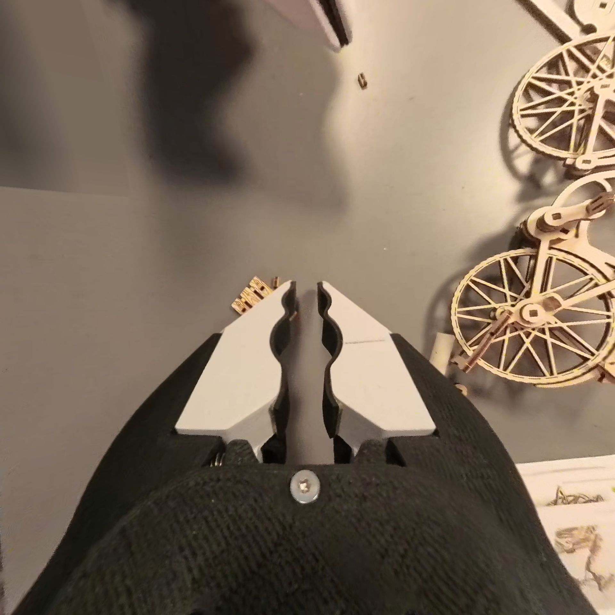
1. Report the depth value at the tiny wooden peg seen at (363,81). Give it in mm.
Roughly 147 millimeters
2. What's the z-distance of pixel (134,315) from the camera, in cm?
Roughly 17.4 centimeters
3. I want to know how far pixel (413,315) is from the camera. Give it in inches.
Roughly 6.0 inches
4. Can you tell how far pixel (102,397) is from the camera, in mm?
Roughly 179 millimeters
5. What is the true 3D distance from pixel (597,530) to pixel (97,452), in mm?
Roughly 296 millimeters
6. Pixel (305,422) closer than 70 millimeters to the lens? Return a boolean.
False
